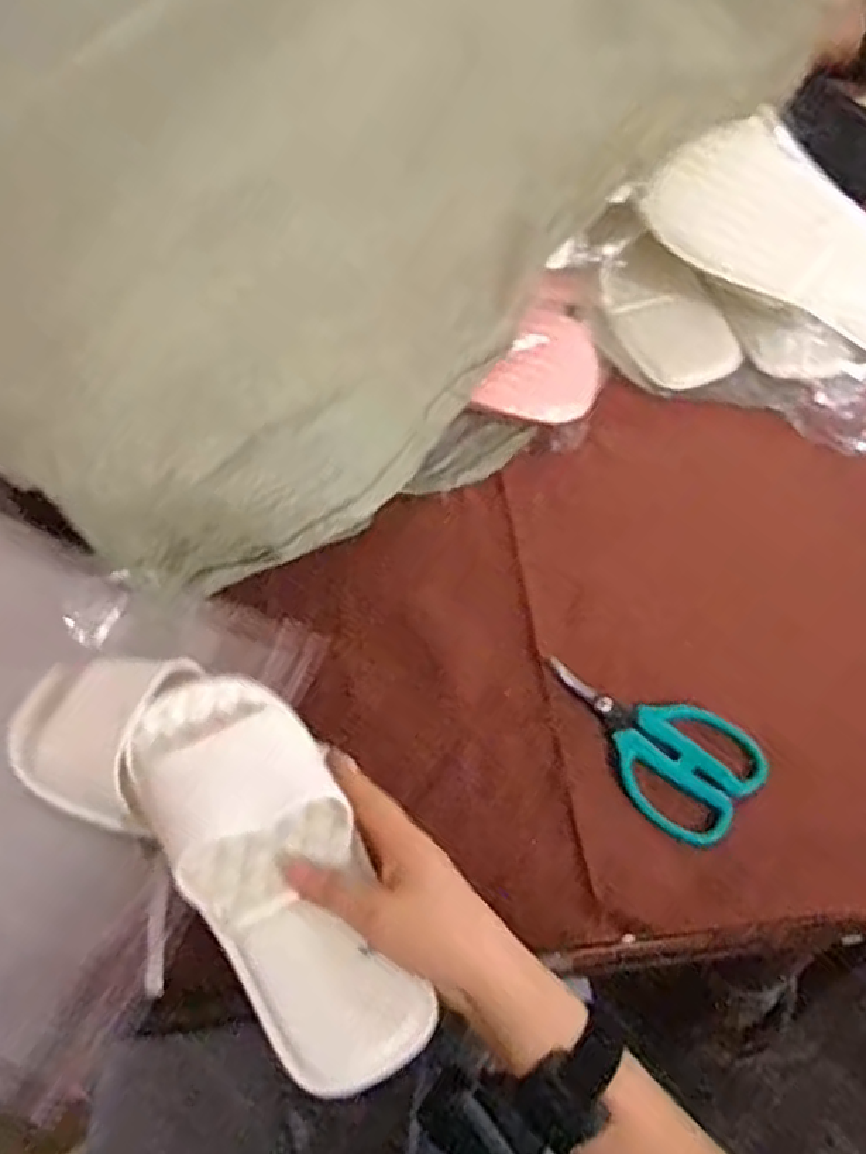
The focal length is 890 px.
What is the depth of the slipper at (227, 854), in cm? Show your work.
Edge pixels: (173, 686), (394, 1073)
True span across the view ≈ 23.3 cm
Apparent span = √((394 − 173)² + (1073 − 686)²) = 446 px
Depth = focal length × true span / apparent span = 890 × 23.3 / 446 = 46.5 cm
